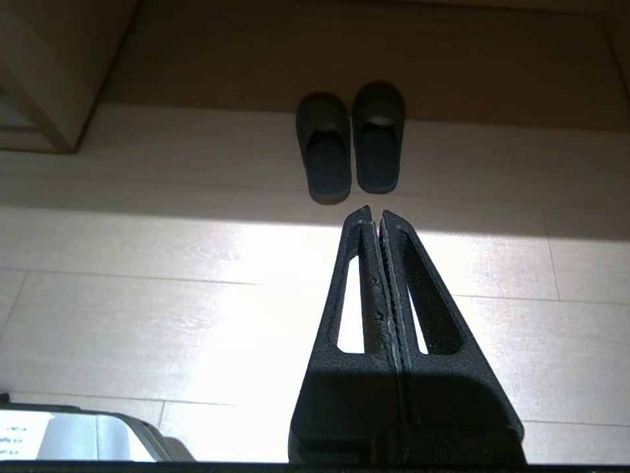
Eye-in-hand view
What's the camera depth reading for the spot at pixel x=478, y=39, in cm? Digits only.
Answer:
99.0
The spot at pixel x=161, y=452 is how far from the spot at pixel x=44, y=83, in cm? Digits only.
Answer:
67.7
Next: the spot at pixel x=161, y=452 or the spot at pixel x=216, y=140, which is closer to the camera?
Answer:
spot at pixel x=161, y=452
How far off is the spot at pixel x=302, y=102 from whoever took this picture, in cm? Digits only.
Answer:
89.0
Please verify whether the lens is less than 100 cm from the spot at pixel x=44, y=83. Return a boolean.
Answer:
true
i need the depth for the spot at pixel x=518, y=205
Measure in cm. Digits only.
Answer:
78.6
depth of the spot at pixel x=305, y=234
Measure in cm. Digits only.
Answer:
77.6
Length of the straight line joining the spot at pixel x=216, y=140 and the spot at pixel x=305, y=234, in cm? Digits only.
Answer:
28.4
